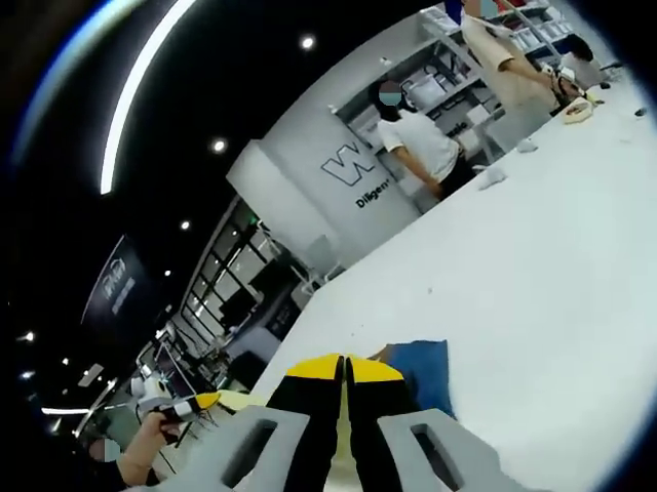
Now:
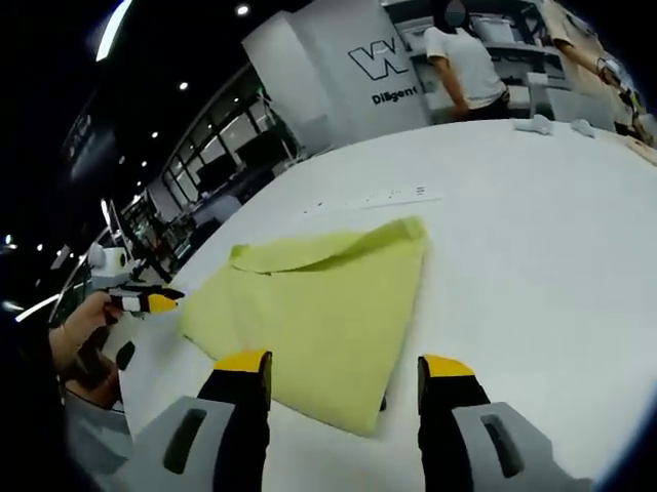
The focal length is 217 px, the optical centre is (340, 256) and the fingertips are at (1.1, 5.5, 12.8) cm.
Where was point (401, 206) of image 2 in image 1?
[419, 312]
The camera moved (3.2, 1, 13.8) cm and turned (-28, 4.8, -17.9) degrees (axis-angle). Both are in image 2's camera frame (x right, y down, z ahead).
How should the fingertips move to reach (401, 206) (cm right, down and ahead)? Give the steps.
In image 1: (419, 312)
Lens distortion: too large to triangulate
Depth ≈ 30.3 cm
Right of the camera ≈ 9.0 cm
Down from the camera ≈ -7.3 cm
From the fingertips = (right, down, depth) - fingertips = (9.0, -7.3, 30.3) - (1.1, 5.5, 12.8) = (7.9, -12.8, 17.5) cm
Would the fingertips close on that exact spot? no
